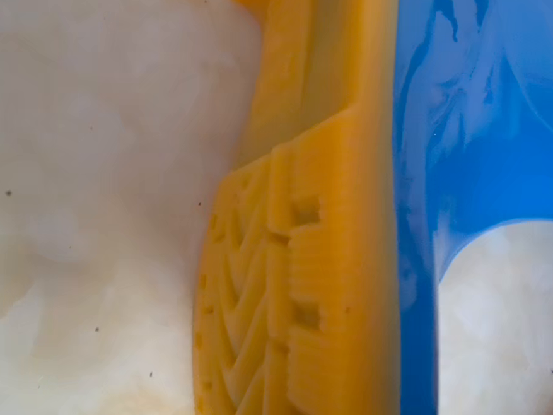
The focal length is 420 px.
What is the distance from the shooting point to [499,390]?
0.611ft

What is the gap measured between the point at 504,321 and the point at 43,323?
0.18 metres

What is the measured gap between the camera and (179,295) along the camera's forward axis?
5.61 inches

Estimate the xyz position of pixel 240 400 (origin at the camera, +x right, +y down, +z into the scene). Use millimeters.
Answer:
(-8, 43, 100)

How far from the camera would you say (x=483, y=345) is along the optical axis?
7.22 inches

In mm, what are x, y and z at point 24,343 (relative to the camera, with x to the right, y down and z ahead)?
(-76, 38, 128)

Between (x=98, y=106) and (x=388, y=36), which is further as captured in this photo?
(x=98, y=106)

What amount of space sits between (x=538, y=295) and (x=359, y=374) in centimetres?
16.4

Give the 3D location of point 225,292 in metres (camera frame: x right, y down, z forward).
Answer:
(-0.013, 0.021, 0.111)

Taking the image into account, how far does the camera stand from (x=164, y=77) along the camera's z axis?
0.14 m

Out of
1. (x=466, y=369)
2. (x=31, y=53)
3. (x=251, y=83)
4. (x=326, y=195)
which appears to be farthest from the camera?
(x=466, y=369)

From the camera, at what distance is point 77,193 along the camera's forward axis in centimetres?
13.3

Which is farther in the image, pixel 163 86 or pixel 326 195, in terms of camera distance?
pixel 163 86

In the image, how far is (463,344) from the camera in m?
0.18

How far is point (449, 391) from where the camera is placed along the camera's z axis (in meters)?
0.18

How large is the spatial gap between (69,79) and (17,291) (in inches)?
2.44

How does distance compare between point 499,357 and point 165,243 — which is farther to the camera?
point 499,357

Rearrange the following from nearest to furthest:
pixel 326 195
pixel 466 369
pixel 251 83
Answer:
pixel 326 195
pixel 251 83
pixel 466 369

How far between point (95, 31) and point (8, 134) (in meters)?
0.04

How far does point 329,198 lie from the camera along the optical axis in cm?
7.8

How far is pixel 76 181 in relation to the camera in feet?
0.44
